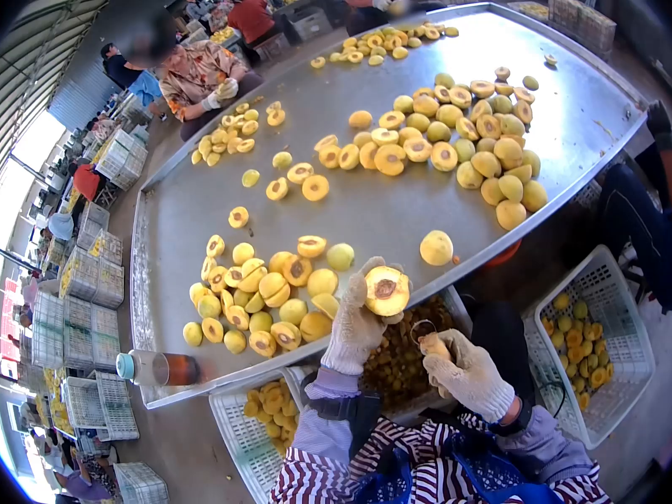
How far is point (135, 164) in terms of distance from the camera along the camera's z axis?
2.26 m

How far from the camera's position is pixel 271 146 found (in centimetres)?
82.6

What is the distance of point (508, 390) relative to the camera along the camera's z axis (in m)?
0.23

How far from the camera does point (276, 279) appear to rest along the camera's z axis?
55.7cm

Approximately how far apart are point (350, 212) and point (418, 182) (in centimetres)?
18.1

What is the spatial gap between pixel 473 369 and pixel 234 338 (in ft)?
1.77

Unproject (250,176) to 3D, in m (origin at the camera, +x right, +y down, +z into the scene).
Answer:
(-0.273, -0.240, 0.767)

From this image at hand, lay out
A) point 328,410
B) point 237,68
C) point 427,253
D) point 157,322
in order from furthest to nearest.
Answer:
point 237,68 > point 157,322 > point 427,253 > point 328,410

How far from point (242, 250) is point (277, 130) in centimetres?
48.0

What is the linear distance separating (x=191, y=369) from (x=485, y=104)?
3.639ft

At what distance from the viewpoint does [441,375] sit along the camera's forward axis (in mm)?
243

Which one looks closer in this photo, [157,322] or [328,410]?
[328,410]

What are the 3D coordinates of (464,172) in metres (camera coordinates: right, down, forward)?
(0.289, -0.178, 0.512)

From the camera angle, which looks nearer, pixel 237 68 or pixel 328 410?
pixel 328 410

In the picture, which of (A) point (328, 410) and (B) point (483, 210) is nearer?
(A) point (328, 410)

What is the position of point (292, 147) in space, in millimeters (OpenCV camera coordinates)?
(-139, -333, 773)

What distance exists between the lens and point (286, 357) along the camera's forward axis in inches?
19.59

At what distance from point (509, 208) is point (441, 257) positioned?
18.6cm

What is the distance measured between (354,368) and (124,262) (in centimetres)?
246.5

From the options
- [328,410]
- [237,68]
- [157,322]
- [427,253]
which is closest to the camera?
[328,410]

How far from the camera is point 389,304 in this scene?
0.34m

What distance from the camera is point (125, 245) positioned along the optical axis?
187.0 centimetres

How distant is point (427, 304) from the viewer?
0.74m
